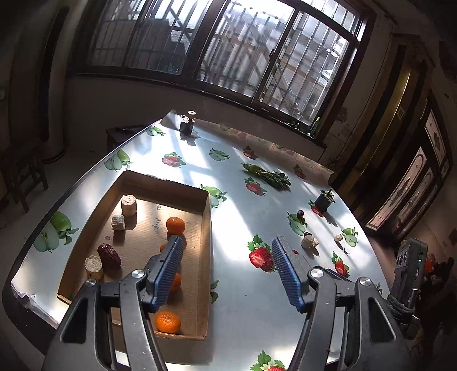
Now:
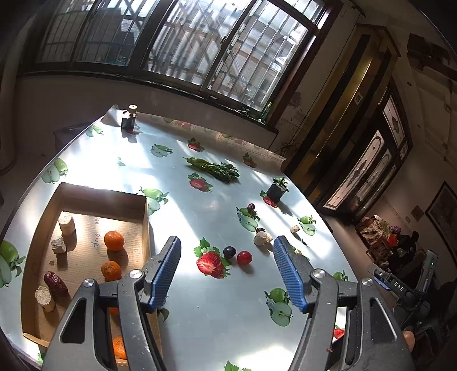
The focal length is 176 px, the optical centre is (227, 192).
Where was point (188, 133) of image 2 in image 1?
[244, 141]
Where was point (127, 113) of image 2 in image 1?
[186, 118]
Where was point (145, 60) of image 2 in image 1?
[197, 70]
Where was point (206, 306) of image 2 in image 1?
[253, 295]
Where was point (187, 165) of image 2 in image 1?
[243, 170]
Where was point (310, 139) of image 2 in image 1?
[356, 154]
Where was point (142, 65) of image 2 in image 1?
[194, 75]
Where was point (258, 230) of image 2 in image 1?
[305, 234]
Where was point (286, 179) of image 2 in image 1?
[332, 191]
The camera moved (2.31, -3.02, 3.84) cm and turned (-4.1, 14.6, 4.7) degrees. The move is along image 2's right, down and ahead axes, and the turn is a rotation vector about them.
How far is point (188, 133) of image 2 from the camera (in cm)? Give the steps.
Same point in image 1: (244, 141)
Lens distortion: small
With the camera's turn undone = (244, 141) rotated by (4.1, -14.6, -4.7) degrees = (194, 127)
Shift in x = 194 - 188 = 6 px, too small to triangulate
Estimated depth ≈ 71.4 cm
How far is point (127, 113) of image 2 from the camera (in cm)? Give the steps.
Same point in image 1: (186, 118)
Lens distortion: too large to triangulate
Estimated depth ≈ 54.9 cm
